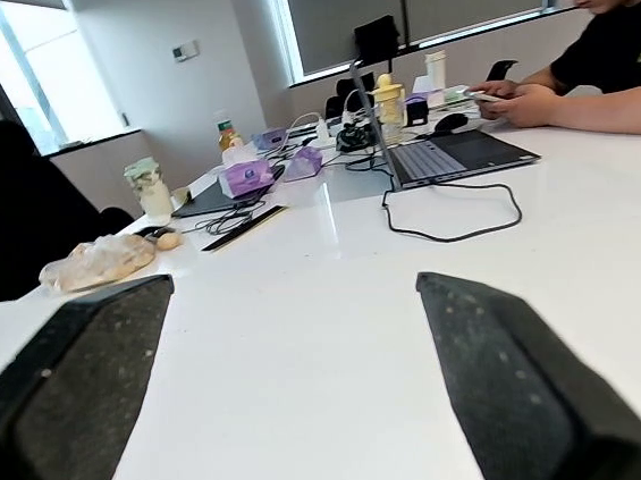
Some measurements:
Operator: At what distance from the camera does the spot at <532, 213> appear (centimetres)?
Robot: 41.1 centimetres
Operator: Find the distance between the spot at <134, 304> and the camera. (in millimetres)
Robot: 77 millimetres
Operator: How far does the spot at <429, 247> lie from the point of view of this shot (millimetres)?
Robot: 394 millimetres
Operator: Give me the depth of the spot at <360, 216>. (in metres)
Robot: 0.533 metres
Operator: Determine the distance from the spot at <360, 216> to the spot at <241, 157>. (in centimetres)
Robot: 39.4 centimetres
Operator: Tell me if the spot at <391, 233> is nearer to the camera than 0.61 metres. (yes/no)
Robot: yes
